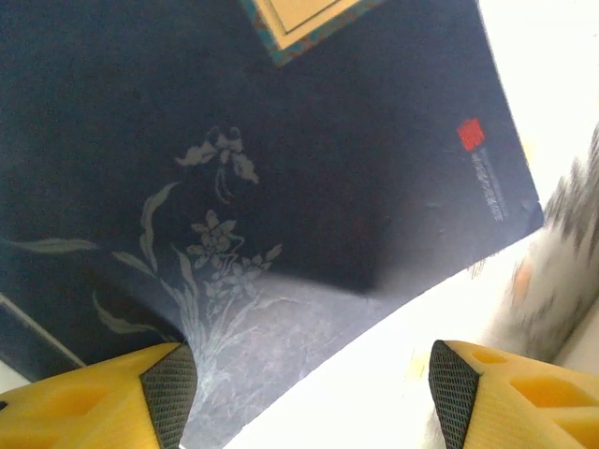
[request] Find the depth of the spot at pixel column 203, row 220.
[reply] Its depth is about 0.09m.
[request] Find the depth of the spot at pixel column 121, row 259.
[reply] Its depth is about 0.08m.
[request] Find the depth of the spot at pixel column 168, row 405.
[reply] Its depth is about 0.08m.
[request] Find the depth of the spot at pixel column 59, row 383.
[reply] Its depth is about 0.07m.
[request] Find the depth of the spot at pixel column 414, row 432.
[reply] Its depth is about 0.15m.
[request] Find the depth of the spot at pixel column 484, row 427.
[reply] Its depth is about 0.07m.
